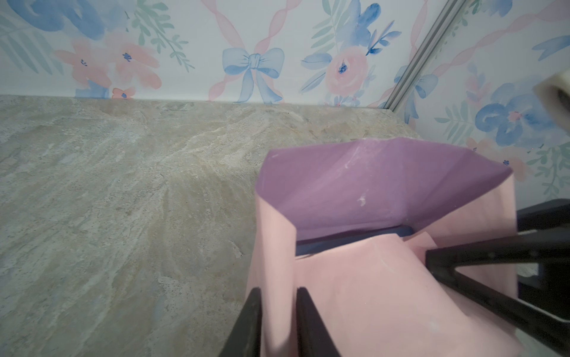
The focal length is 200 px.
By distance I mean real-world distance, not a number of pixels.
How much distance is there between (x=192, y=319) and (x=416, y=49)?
800mm

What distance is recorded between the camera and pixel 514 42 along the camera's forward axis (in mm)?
449

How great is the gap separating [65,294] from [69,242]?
51mm

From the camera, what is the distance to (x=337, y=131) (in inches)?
19.16

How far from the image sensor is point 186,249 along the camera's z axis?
22.9cm

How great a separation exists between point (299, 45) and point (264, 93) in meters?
0.129

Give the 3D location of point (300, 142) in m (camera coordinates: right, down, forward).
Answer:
(0.041, -0.076, 0.420)

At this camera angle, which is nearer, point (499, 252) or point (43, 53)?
point (499, 252)

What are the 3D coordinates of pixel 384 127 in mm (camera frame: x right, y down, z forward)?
(294, -142, 565)

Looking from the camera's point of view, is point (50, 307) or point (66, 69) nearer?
point (50, 307)

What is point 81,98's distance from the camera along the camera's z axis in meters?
0.346

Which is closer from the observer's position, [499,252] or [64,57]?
[499,252]

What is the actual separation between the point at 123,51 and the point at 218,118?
0.609 ft

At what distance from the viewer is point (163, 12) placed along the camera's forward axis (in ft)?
1.115

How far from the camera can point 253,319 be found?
7.2 centimetres

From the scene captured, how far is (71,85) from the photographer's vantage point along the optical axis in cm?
35.5

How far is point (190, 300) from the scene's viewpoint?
0.652 feet
